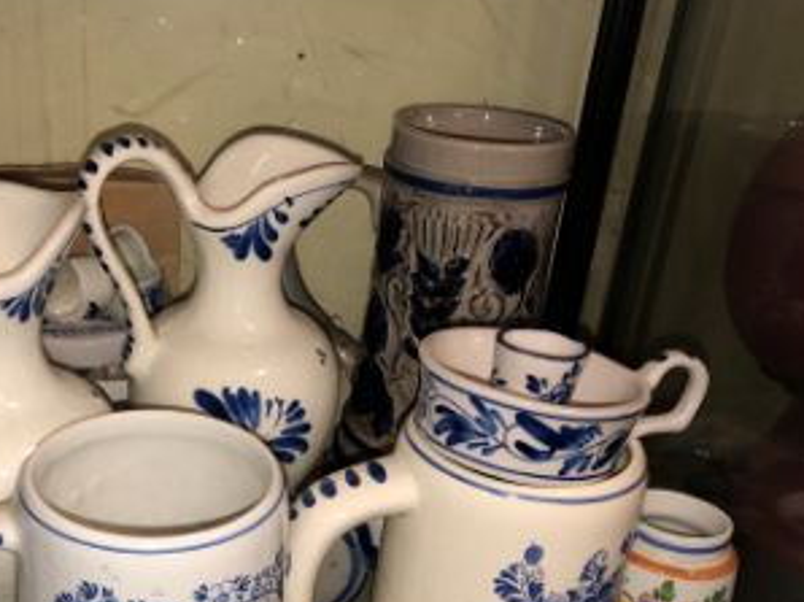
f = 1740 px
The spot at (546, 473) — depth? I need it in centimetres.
56.8
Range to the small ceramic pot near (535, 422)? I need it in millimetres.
557
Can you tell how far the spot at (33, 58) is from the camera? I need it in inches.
29.2
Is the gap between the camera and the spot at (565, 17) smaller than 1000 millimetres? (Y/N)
Y
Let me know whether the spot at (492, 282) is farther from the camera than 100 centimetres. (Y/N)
N
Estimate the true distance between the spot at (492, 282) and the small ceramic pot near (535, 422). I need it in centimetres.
14.4
